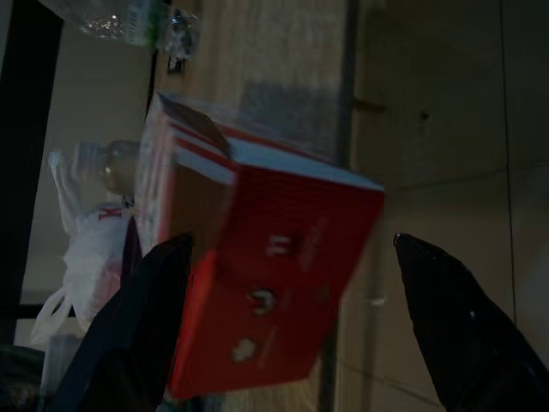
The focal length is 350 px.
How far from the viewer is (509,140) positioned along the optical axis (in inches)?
32.33

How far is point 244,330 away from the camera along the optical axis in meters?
0.144

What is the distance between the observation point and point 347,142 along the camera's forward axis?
0.665 ft

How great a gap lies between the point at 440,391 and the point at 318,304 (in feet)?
0.239

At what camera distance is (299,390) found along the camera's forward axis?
0.189 meters

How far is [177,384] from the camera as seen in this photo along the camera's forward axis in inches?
5.59

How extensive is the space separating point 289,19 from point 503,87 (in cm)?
80.7

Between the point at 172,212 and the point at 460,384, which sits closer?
the point at 460,384

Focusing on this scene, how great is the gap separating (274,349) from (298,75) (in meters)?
0.172

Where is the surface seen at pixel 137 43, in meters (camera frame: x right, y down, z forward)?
(-0.184, -0.212, 0.457)

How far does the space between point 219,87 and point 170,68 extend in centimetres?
20.6

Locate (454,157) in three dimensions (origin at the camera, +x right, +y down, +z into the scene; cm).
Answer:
(46.3, -12.2, 91.0)

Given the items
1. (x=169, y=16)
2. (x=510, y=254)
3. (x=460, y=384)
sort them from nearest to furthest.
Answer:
(x=460, y=384) → (x=169, y=16) → (x=510, y=254)

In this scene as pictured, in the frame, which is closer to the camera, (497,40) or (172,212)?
(172,212)

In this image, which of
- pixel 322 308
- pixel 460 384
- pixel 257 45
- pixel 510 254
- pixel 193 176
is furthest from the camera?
pixel 510 254

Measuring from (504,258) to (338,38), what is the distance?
2.620ft

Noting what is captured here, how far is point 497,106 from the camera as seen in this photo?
844mm

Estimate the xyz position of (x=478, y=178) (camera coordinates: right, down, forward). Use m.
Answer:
(0.498, -0.064, 0.860)

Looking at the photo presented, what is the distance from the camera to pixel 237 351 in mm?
148

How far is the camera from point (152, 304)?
0.074 meters

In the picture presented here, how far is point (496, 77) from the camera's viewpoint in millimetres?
852

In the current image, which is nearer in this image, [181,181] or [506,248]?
[181,181]

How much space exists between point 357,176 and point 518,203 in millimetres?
832
